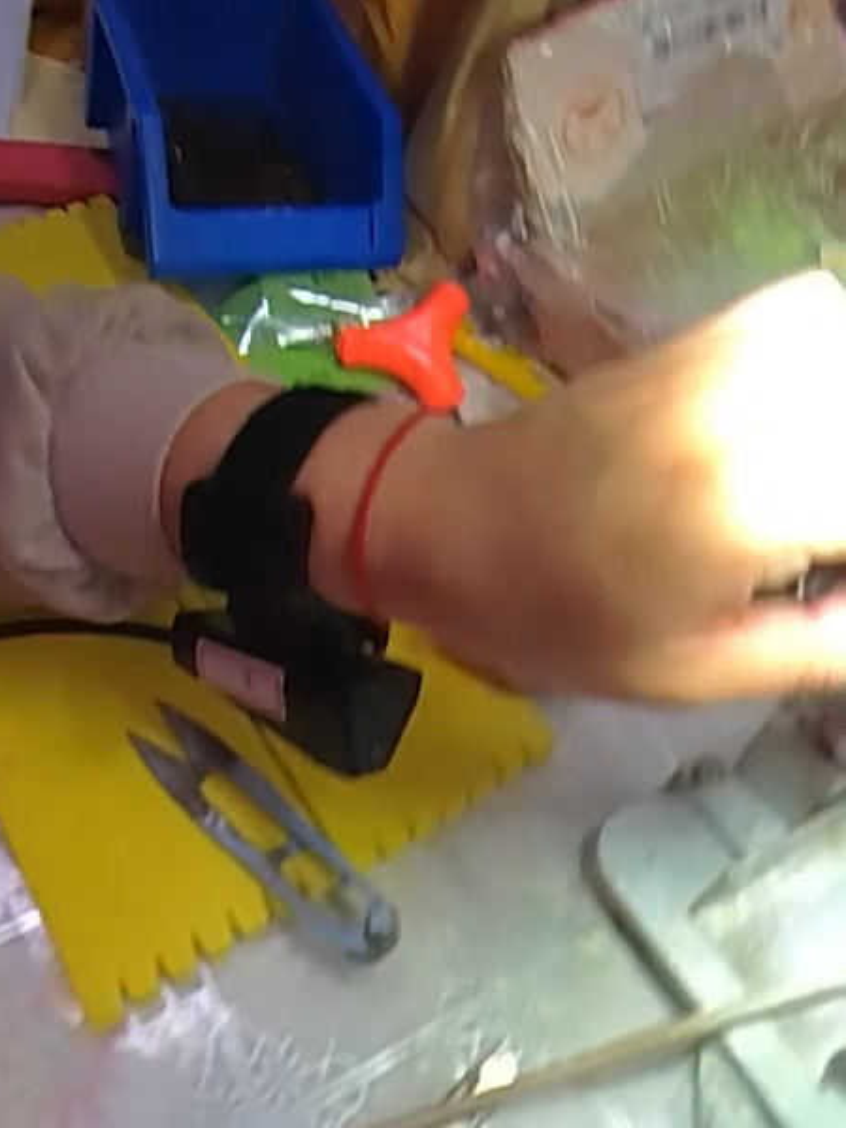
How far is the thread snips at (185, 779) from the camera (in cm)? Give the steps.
Edges: (159, 705), (393, 949)
Physical size ≈ 10.1 cm
Apparent size = √((393 − 159)² + (949 − 705)²) = 338 px
Focal length ≈ 1080 px
Depth = focal length × physical size / apparent size = 1080 × 10.1 / 338 = 32.3 cm
